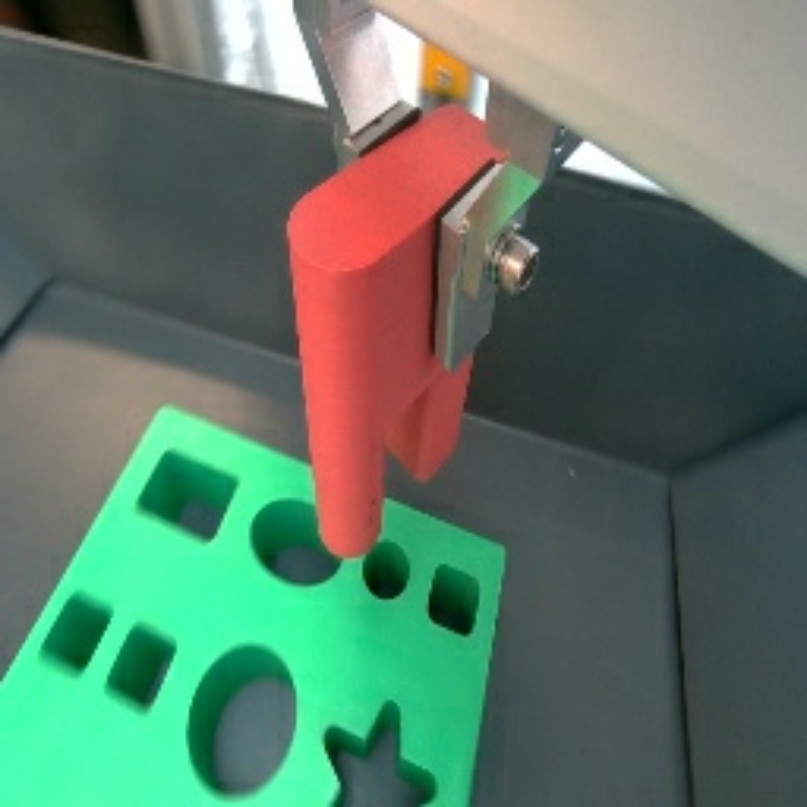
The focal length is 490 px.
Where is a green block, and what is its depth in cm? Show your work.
Position in the image: (187, 594)
Opposite edges: (48, 608), (496, 608)
Span in the image = 496 - 48 = 448 px
Actual span ≈ 24.1 cm
Depth = focal length * actual span / span in the image = 490 * 24.1 / 448 = 26.4 cm
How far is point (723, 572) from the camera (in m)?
0.31
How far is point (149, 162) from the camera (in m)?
0.35
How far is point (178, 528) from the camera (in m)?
0.33
